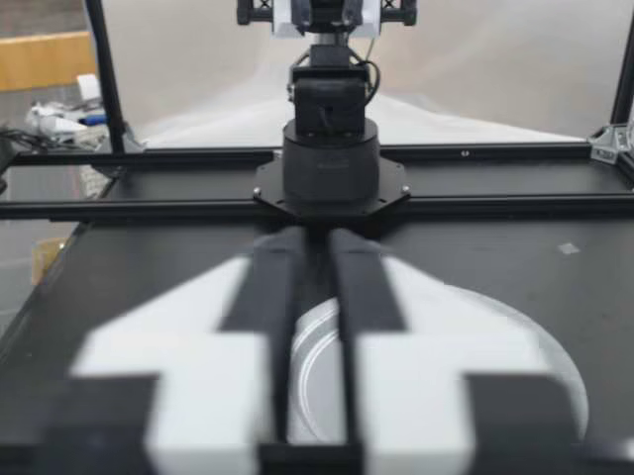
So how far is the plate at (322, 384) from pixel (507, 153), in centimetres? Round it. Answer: 57
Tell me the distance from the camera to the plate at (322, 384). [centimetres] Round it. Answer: 54
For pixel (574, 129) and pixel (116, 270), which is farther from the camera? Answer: pixel (574, 129)
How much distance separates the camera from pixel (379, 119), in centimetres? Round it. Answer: 112
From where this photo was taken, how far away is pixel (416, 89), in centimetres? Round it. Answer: 117
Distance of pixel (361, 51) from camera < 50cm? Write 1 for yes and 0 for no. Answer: 0
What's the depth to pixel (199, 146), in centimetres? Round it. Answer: 100
